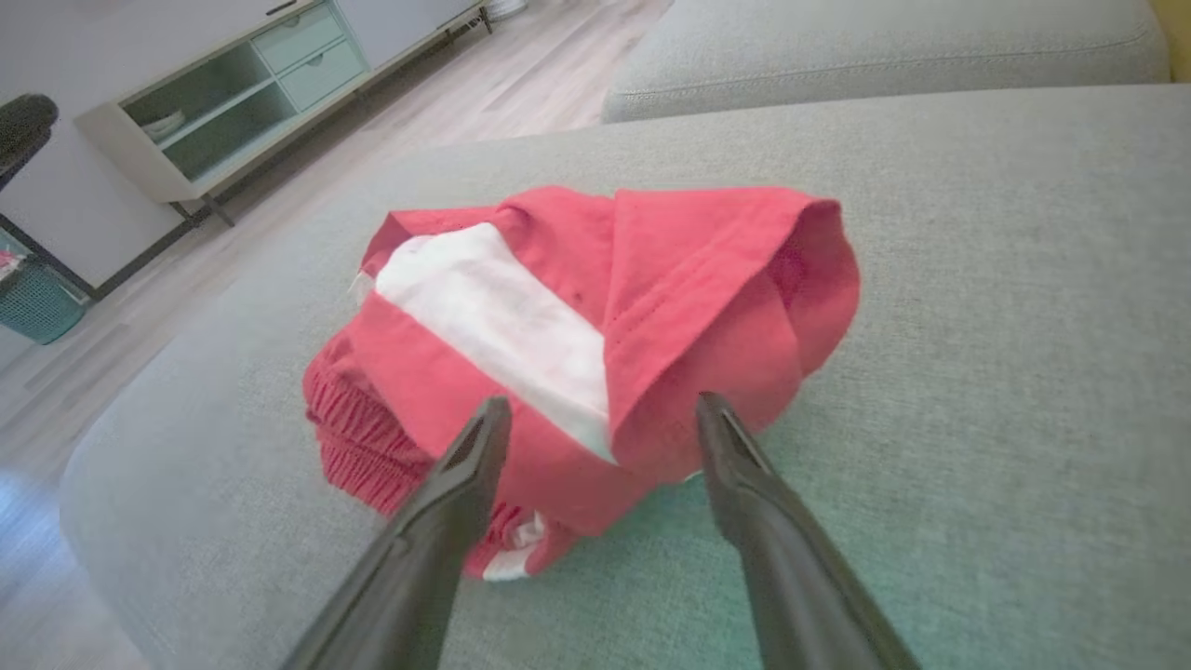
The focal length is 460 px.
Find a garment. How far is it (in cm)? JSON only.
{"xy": [593, 305], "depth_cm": 13.2}
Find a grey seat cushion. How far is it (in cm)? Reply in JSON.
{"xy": [978, 445], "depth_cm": 13.7}
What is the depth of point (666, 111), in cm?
52.6
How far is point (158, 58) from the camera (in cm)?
167.7
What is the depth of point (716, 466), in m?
0.086
